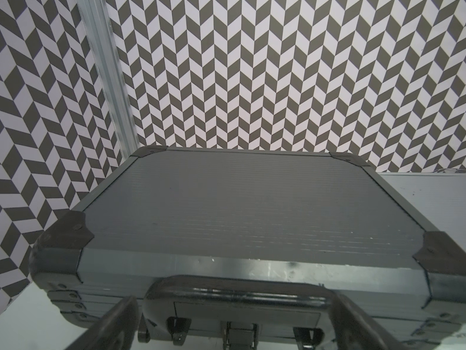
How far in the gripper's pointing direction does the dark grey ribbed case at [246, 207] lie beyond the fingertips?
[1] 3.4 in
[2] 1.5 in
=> 1
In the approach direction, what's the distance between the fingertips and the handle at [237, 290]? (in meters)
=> 0.008 m
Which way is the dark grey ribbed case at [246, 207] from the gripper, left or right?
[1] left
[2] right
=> 2
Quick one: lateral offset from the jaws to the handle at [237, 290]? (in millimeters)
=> 13 mm to the right
